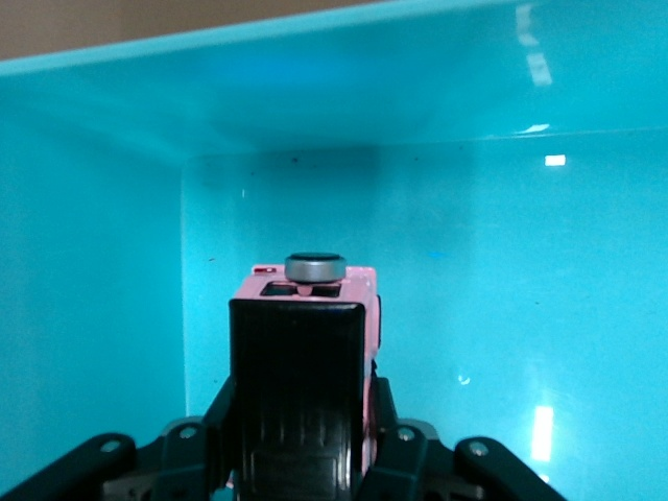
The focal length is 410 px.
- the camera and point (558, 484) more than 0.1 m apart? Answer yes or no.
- Yes.
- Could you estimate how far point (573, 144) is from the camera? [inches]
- About 6.8 in.
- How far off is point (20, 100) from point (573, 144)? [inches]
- About 8.5 in.
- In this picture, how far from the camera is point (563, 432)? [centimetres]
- About 18.2 cm.
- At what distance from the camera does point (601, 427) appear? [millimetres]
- About 178 mm.
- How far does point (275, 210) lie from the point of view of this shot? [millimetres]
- About 211 mm.
